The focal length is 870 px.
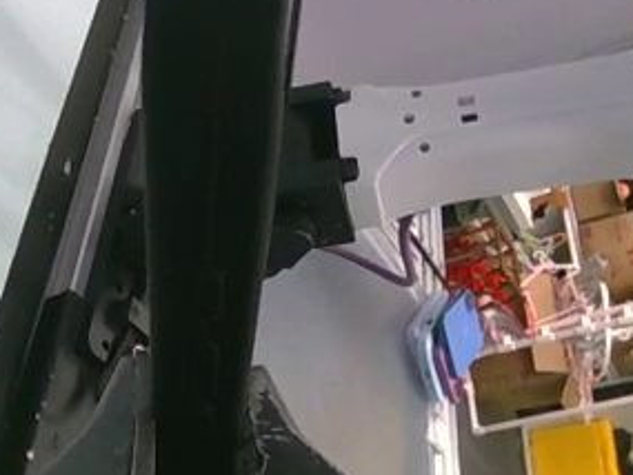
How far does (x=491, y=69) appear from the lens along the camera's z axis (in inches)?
31.69

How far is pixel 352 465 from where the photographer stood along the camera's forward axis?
715mm

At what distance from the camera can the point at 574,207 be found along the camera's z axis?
4416 millimetres

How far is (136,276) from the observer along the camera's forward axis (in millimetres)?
509

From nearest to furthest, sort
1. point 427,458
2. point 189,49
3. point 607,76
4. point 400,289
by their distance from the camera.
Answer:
point 189,49 < point 607,76 < point 427,458 < point 400,289

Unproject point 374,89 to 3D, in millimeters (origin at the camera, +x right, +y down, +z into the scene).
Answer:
(29, -76, 462)

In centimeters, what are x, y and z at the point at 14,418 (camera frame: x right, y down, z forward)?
(-14.6, 8.8, 40.3)

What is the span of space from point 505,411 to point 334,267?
339.0 cm

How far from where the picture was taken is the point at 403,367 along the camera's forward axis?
0.890 m

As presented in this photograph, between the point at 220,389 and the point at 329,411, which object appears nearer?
the point at 220,389

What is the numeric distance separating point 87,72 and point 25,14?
5.7 centimetres

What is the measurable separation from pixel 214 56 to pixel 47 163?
0.435 metres

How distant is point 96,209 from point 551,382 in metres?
3.630

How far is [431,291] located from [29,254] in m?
0.656

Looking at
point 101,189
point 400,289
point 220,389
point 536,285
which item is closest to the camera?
point 220,389

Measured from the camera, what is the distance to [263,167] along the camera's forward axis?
0.084m

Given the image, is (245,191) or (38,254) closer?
(245,191)

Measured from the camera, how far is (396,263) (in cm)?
94.5

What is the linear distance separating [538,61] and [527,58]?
1.0 centimetres

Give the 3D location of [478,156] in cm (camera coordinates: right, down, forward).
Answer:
(7.9, -4.0, 44.4)

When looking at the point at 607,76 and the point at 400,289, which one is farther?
the point at 400,289

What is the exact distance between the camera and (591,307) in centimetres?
374.8

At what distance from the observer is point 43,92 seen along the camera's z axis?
501 mm
